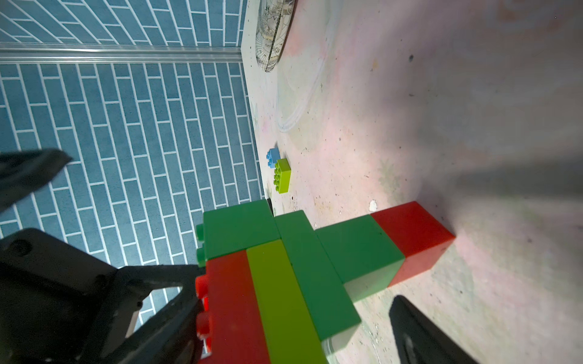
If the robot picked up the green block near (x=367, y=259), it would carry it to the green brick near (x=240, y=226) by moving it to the left in the frame.
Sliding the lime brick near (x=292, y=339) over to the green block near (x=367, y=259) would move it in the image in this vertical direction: up.
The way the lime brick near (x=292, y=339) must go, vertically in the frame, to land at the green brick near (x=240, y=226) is up.
